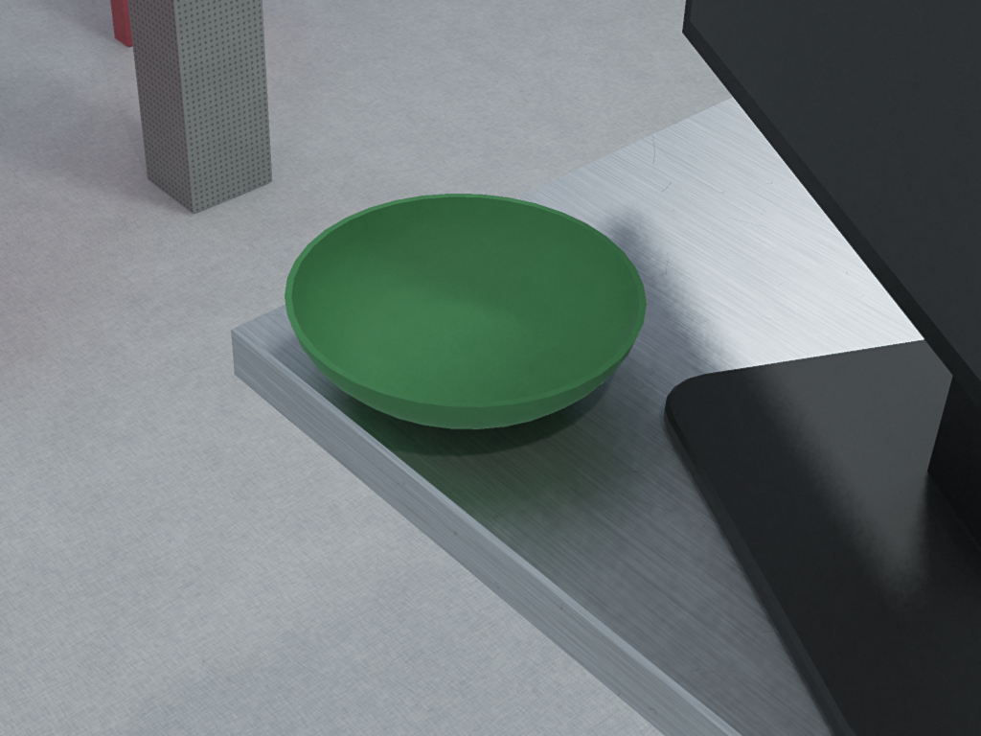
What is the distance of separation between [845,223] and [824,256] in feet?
0.394

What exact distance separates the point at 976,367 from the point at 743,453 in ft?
0.360

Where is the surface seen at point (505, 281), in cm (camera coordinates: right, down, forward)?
(0.7, -4.0, 76.5)

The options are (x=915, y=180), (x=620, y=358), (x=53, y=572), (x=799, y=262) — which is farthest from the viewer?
(x=53, y=572)

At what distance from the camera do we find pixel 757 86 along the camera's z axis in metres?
0.753

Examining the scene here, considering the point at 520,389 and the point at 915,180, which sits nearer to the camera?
the point at 915,180

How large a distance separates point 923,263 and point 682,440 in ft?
0.404

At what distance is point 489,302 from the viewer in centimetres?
76.1

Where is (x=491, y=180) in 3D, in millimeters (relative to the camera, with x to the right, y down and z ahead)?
(2, -257, 2270)

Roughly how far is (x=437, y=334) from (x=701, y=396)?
0.403 ft

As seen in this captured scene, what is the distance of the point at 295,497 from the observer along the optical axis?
5.784 ft

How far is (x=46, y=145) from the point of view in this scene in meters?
2.302

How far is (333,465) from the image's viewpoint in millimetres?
1805

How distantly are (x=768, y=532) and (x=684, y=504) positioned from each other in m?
0.040

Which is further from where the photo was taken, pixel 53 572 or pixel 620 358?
pixel 53 572

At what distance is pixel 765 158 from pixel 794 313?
138 mm

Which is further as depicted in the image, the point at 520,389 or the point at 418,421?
the point at 520,389

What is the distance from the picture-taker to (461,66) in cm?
252.1

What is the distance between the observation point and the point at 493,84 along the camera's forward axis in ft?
8.138

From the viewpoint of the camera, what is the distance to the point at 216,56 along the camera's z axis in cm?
207.0

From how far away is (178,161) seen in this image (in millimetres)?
2145

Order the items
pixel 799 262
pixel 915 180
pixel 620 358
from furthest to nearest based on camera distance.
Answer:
pixel 799 262
pixel 620 358
pixel 915 180

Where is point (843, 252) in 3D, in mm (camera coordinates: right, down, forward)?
(173, -57, 811)
